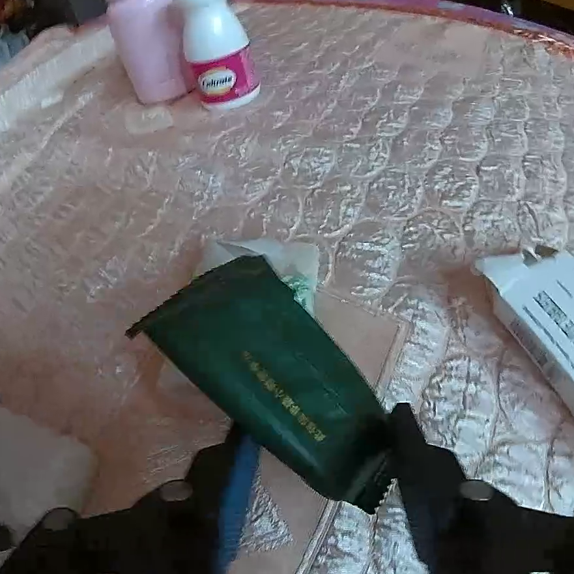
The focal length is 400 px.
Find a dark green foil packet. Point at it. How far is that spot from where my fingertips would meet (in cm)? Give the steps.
Where the fingertips would meet: pixel (319, 423), depth ~ 12.9 cm
Dark green foil packet: pixel (235, 331), depth ~ 10.0 cm
Ahead = object depth - fingertip depth = 10.0 - 12.9 = -2.9 cm
Right of the fingertips ~ -2.1 cm
Down from the fingertips ~ -3.2 cm
Distance = sqrt(ahead**2 + right**2 + down**2) = sqrt((-2.9)**2 + (-2.1)**2 + (-3.2)**2) = 4.8 cm
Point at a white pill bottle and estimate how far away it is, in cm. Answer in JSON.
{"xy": [217, 55], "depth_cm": 22.6}
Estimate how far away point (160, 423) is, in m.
0.144
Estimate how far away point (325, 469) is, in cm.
9.7
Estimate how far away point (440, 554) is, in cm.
6.7
